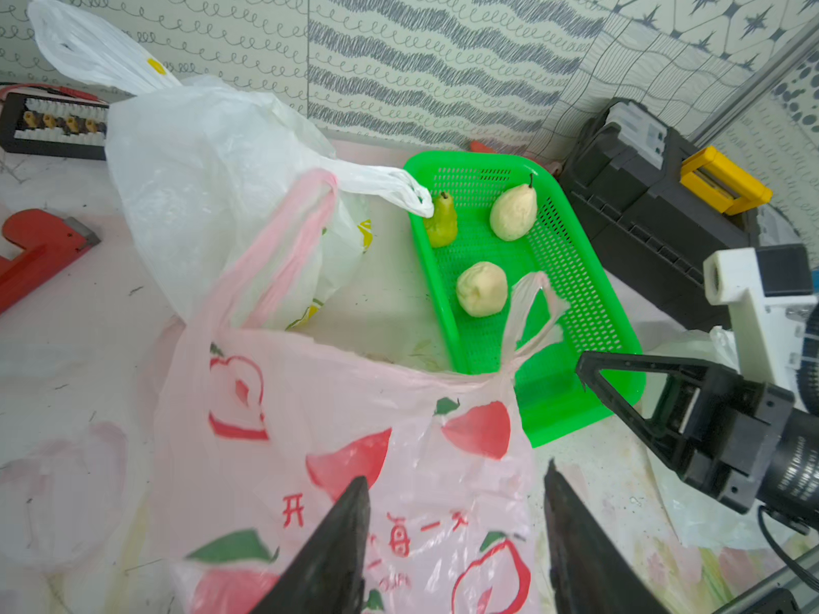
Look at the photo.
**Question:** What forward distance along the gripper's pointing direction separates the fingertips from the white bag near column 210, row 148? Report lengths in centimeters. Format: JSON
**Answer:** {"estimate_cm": 21.3}

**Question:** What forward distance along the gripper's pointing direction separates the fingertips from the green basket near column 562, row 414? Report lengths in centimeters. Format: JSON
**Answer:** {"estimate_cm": 23.7}

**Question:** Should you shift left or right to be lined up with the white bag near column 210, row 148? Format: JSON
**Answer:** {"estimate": "left"}

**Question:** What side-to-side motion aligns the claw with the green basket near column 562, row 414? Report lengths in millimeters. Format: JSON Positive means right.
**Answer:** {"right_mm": 121}

